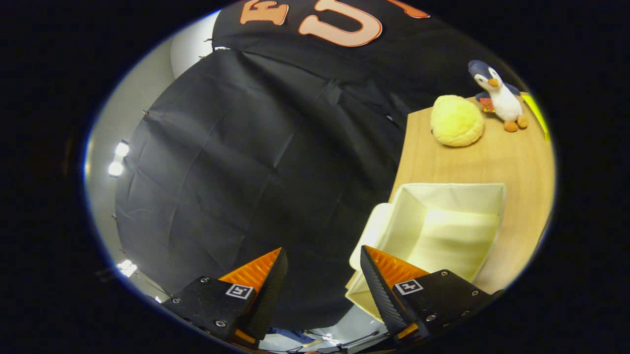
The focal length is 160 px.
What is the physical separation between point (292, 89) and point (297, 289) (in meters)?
1.367

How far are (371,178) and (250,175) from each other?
0.696 meters

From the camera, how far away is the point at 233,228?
2.306 ft

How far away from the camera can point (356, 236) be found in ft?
3.077

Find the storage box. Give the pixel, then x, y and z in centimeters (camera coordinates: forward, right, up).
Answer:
(443, 231), at (26.6, 27.4, -12.4)

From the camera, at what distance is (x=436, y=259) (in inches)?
9.75

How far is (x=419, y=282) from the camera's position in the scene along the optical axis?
61mm

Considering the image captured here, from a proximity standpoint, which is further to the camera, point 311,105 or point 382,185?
point 382,185

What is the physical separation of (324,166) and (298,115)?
341 millimetres

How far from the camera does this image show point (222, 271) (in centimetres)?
67.8

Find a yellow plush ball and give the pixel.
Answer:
(456, 121)

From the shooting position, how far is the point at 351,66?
0.568m

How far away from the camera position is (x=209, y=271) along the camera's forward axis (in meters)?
0.648

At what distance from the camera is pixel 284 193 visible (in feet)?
2.547

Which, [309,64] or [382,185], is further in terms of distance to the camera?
[382,185]

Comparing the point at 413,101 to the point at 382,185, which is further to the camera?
the point at 382,185

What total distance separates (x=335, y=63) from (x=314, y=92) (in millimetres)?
227

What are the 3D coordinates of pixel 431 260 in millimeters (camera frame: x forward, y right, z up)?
(258, 250, -198)

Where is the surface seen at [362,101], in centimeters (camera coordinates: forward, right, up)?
(75.9, 23.5, 51.6)

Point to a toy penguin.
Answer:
[497,96]
